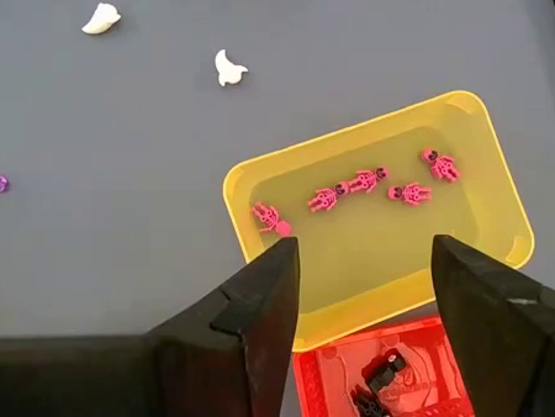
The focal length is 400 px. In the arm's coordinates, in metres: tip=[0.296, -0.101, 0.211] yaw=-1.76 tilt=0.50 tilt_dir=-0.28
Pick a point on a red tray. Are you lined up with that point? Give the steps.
Red tray: at (341, 362)
Spot straight below the gripper: (326, 254)
Error right in the picture ≈ 0.012 m
Error up in the picture ≈ -0.084 m
Picture right, in the arm's axes = (cos(yaw), sin(yaw)) = (cos(-1.76), sin(-1.76)) = (-0.188, -0.982)
Picture up, in the arm's axes = (-sin(yaw), cos(yaw)) = (0.982, -0.188)
Move = error right × picture right + error up × picture up = 0.012 × (-0.188, -0.982) + (-0.084) × (0.982, -0.188) = (-0.085, 0.004) m
New position = tip + move = (0.296, -0.101) + (-0.085, 0.004) = (0.211, -0.097) m
Distance to move = √((-0.085)² + 0.004²) = 0.085 m
Lined up (within 0.02 m)? 0.085 ≥ 0.02, so no
